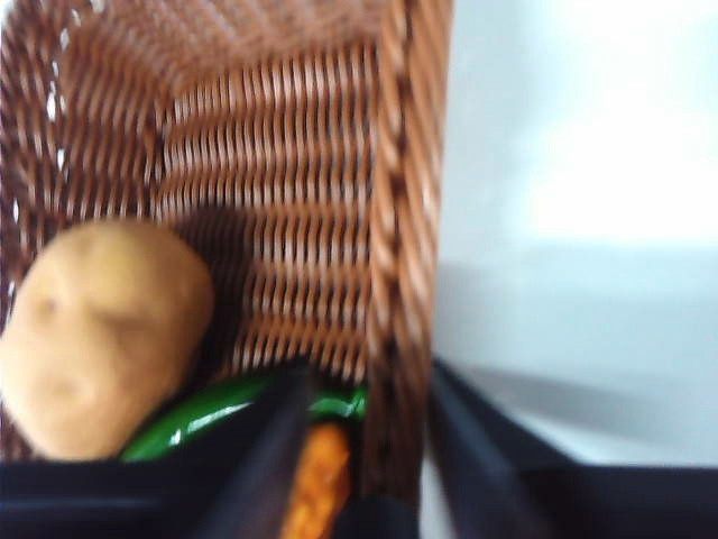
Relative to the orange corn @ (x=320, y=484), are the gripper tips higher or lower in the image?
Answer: higher
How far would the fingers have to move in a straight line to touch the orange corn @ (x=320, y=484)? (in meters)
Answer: 0.044
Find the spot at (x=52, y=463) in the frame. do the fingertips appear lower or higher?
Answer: higher
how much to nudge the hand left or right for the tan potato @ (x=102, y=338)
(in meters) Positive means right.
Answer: -0.088
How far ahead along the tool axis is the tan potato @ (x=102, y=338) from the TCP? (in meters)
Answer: 0.044
